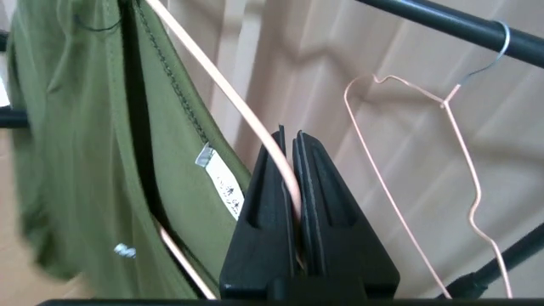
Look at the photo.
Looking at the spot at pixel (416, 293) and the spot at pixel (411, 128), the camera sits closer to the spot at pixel (411, 128).
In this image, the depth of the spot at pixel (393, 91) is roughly 46.8 cm.
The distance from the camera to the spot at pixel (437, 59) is 42.1 cm.
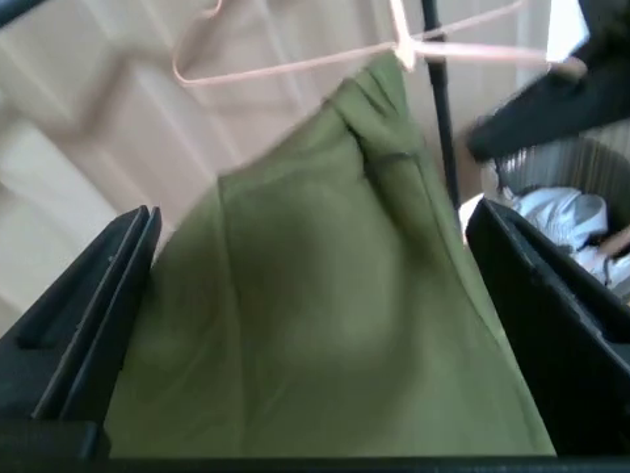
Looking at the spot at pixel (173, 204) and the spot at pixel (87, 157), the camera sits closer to the spot at pixel (87, 157).
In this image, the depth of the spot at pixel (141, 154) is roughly 51.9 cm.
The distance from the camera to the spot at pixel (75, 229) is 46.9 cm.
